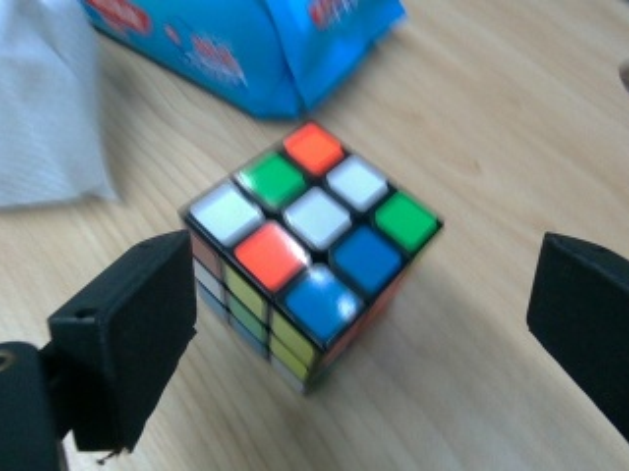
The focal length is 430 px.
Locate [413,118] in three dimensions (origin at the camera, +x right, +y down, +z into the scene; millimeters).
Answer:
(54, -64, 233)

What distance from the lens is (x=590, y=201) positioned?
21.6 cm

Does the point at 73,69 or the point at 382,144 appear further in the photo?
the point at 382,144

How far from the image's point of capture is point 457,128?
233mm

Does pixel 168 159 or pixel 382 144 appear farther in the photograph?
pixel 382 144

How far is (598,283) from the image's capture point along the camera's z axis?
0.246ft

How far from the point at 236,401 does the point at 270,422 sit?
14 millimetres

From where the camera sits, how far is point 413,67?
0.258 metres

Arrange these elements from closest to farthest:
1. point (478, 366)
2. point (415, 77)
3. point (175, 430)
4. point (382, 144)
point (175, 430) < point (478, 366) < point (382, 144) < point (415, 77)

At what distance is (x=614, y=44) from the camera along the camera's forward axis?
301mm

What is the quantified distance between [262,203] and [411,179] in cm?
10.9

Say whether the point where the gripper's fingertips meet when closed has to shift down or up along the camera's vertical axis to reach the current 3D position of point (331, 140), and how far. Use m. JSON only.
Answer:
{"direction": "up", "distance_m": 0.037}

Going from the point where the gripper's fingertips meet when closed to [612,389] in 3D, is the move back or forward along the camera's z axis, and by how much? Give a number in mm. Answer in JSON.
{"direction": "back", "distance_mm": 39}

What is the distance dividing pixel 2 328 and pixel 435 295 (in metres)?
0.162

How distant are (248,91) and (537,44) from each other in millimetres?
213

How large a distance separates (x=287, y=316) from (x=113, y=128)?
0.495ft

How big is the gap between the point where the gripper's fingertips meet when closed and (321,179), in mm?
30

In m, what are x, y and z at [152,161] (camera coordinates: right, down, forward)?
(-0.074, -0.034, 0.197)

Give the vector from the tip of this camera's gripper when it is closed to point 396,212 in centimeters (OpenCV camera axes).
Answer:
(1.4, -1.3, 1.4)

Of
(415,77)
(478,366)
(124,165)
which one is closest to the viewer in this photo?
(478,366)

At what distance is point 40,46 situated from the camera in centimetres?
14.0

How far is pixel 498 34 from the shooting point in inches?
11.42

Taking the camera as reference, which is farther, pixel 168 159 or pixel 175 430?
pixel 168 159

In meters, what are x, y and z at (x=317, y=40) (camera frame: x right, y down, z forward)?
(0.001, -0.087, 0.190)

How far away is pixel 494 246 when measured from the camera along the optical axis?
194 millimetres

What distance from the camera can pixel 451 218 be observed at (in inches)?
7.84

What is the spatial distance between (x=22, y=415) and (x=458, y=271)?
6.57 inches
